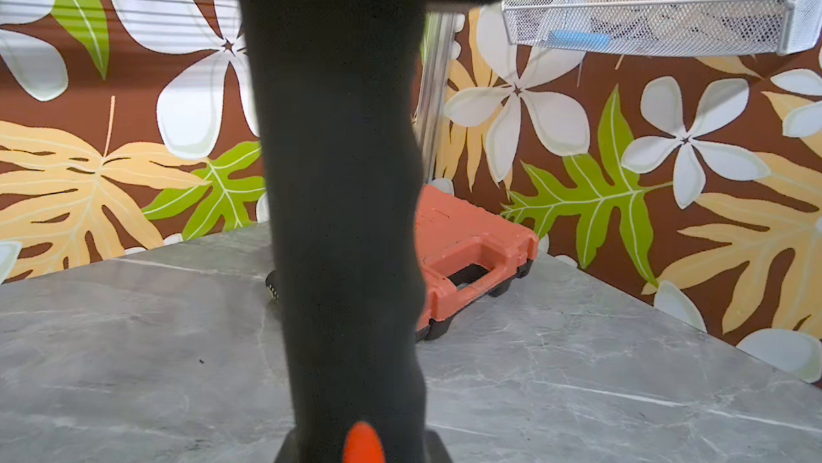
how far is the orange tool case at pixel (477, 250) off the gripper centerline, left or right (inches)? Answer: Right 5.3 inches.
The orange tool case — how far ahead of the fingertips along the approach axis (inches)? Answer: 14.4 inches.
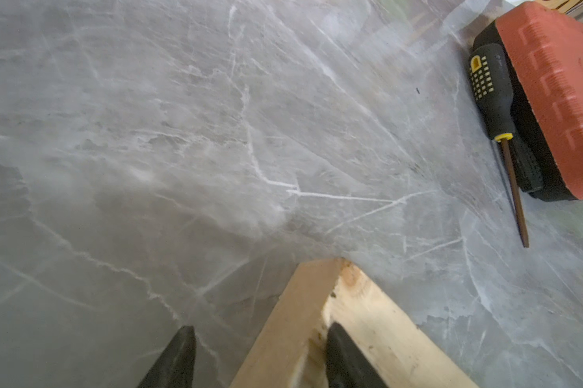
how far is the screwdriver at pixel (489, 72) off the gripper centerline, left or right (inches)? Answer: Right 9.1 inches.
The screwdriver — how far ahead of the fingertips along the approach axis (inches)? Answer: 8.8 inches.
